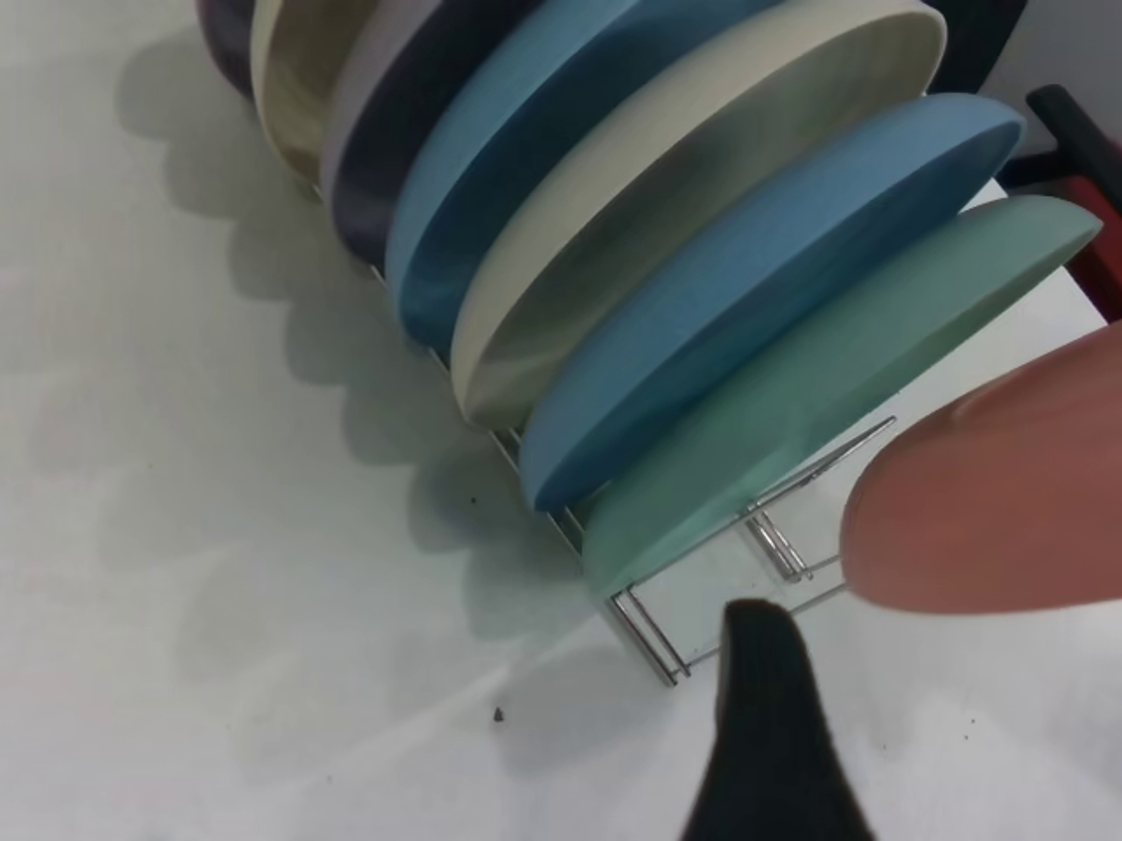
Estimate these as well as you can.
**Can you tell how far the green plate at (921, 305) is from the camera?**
25.4 centimeters

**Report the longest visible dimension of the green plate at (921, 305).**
16.6 centimeters

